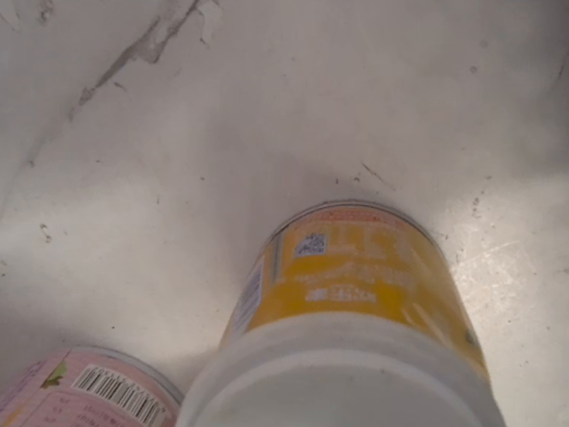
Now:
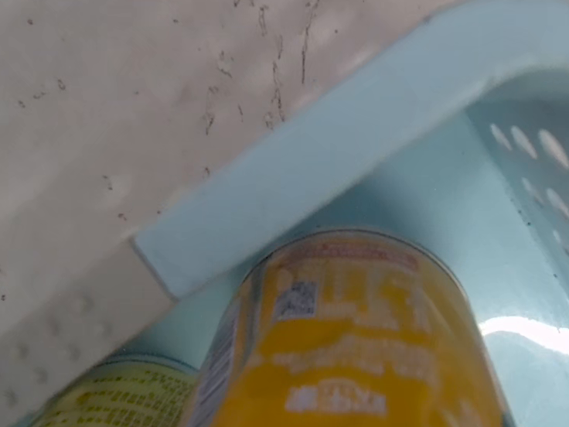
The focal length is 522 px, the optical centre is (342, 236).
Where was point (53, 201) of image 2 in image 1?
out of view
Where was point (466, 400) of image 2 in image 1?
moved
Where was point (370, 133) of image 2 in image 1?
moved
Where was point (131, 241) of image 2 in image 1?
moved
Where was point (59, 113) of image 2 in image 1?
out of view
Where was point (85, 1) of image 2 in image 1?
out of view
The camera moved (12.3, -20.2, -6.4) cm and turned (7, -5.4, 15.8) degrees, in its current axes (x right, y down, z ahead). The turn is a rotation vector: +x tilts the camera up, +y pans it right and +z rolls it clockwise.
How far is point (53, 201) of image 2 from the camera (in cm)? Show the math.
In image 1: out of view, so can't triangulate
Estimated depth ~ 15.6 cm
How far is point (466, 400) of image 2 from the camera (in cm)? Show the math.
In image 1: it moved, so can't triangulate
Estimated depth ~ 7.9 cm
